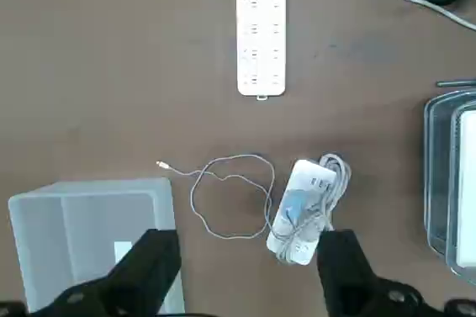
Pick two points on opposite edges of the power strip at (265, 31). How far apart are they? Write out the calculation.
Real span ≈ 8.0 cm
Endpoints: (237, 31), (285, 31)
Span in pixels = 285 - 237 = 48 px
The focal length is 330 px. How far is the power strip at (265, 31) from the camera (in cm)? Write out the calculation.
Depth = focal length · real span / span in pixels = 330 · 8.0 / 48 = 55.0 cm
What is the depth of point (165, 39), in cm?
56.7
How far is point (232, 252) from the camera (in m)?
0.635
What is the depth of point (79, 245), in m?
0.639
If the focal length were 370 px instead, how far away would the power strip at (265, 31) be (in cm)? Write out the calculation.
Depth = focal length · real span / span in pixels = 370 · 8.0 / 48 = 61.7 cm
